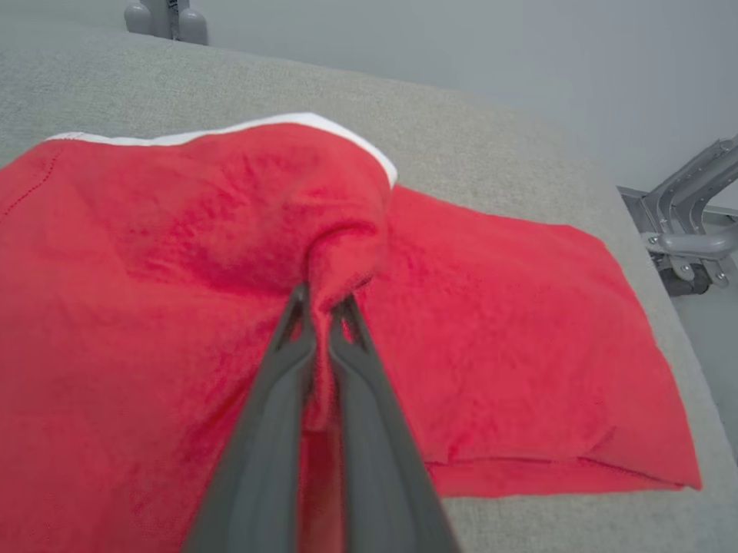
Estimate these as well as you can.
Work out how far the surface at (454, 465) is from the camera's viewpoint. Answer in cm.
16.7 cm

depth from camera for the surface at (87, 244)
Answer in cm.
11.6 cm

The surface at (701, 227) is how far from the camera (cm)?
85.4 cm

Which is farther away in this picture, the surface at (540, 265) or the surface at (530, 86)?
the surface at (530, 86)

Report the depth value at the surface at (727, 245). Answer in cm.
77.7 cm

camera to the surface at (648, 521) distance pls
Answer in cm.
19.5 cm

